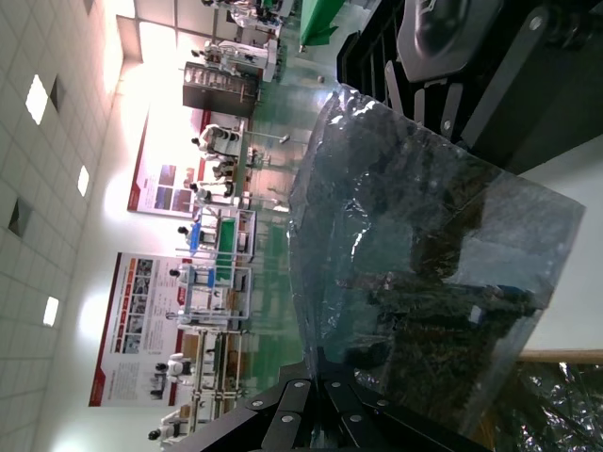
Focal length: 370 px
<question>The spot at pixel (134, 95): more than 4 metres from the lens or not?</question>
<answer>yep</answer>
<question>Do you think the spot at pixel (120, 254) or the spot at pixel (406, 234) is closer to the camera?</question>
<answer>the spot at pixel (406, 234)</answer>
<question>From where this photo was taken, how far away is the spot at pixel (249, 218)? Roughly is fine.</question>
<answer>approx. 6.0 metres</answer>
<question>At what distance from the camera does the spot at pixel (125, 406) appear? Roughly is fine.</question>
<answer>approx. 5.9 metres</answer>
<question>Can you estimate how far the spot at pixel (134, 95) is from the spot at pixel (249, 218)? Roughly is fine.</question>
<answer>approx. 3.5 metres</answer>
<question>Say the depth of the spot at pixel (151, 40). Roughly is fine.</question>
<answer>approx. 7.1 metres</answer>
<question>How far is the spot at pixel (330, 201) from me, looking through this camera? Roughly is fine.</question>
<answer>approx. 0.2 metres</answer>
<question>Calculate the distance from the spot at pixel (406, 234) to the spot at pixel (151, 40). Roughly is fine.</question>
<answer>approx. 8.3 metres</answer>
